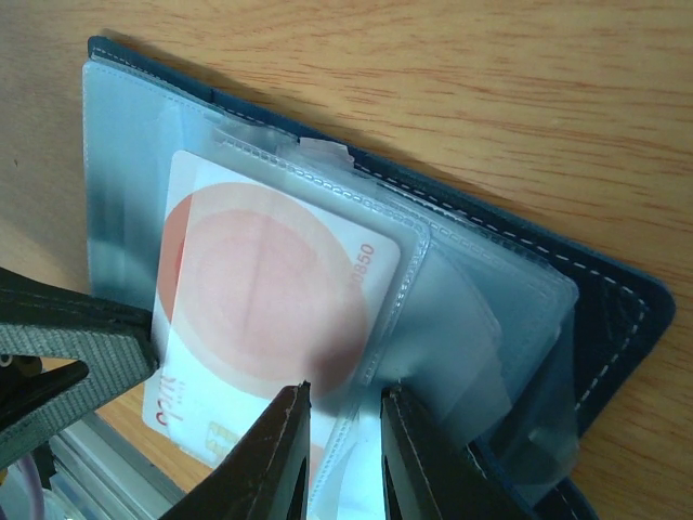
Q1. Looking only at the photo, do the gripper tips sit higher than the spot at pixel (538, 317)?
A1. No.

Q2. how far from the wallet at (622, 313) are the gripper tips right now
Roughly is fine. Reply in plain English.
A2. Right now, the wallet at (622, 313) is 2 inches from the gripper tips.

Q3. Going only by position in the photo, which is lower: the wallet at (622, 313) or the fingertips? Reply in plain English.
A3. In the photo, the fingertips appear lower than the wallet at (622, 313).

